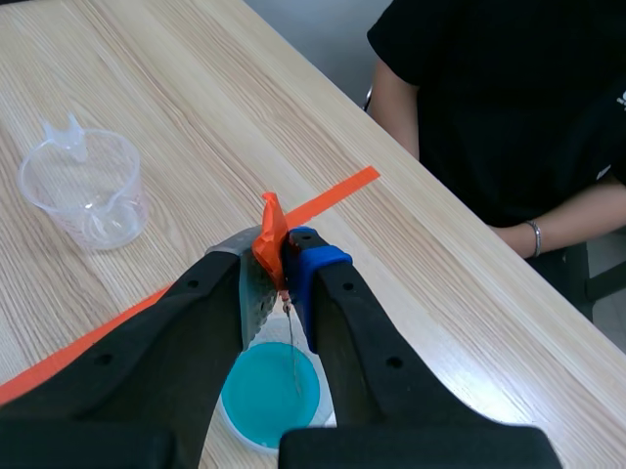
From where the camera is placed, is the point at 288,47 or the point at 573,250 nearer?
the point at 288,47

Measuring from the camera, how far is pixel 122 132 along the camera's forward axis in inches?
17.98

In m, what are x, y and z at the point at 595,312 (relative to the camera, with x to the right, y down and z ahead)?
(1.020, 0.295, 1.395)

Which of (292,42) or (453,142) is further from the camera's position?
(292,42)

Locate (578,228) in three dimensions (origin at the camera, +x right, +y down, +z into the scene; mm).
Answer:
(431, -7, 628)

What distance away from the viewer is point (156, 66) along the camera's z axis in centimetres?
52.0

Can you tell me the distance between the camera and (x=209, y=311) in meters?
0.087

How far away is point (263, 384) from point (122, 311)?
5.91 inches

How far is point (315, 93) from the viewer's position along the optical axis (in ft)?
1.805

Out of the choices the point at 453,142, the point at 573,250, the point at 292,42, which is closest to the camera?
the point at 453,142

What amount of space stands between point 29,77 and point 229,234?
13.17 inches

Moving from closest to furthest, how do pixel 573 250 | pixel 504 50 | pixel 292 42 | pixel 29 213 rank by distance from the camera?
pixel 29 213, pixel 504 50, pixel 292 42, pixel 573 250

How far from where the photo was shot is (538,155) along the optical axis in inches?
22.88

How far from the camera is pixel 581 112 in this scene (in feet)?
1.728

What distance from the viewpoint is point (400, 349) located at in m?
0.069

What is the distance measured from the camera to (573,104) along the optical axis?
525mm

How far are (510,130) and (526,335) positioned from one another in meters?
0.322

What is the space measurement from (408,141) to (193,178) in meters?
0.373

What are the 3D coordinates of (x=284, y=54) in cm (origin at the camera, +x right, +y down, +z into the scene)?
(-5.3, -27.3, 58.2)

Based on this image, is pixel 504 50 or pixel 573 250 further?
pixel 573 250

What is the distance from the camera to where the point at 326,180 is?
476 millimetres

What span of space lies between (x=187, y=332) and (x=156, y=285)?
32.5 cm

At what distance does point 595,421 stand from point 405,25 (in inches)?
22.91
